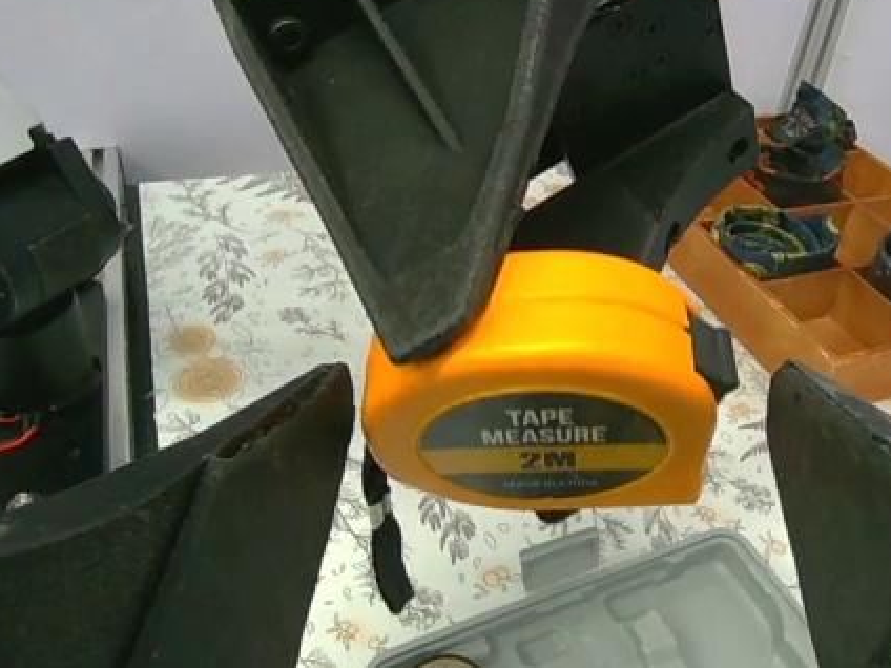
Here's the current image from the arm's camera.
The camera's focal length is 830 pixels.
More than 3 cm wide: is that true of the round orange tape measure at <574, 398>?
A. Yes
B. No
A
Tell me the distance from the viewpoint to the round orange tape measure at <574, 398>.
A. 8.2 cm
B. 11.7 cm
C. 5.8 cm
B
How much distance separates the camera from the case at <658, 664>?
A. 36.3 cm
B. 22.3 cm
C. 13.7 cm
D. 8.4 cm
A
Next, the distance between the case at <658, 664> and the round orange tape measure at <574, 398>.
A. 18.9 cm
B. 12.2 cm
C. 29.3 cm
C
